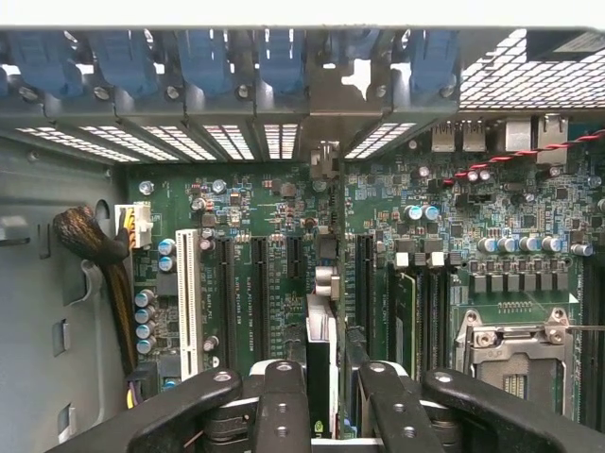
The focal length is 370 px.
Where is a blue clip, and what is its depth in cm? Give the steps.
Pixel: (203, 61)
Edges: (181, 67), (226, 58)
Apparent size = √((226 − 181)² + (67 − 58)²) = 46 px
True size ≈ 1.2 cm
Depth = focal length × true size / apparent size = 370 × 1.2 / 46 = 9.7 cm
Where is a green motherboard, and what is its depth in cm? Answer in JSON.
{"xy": [266, 217], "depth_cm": 21.9}
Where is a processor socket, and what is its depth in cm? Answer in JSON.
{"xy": [515, 349], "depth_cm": 22.5}
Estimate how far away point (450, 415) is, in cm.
9.5
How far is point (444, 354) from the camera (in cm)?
22.5
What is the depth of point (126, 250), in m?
0.170
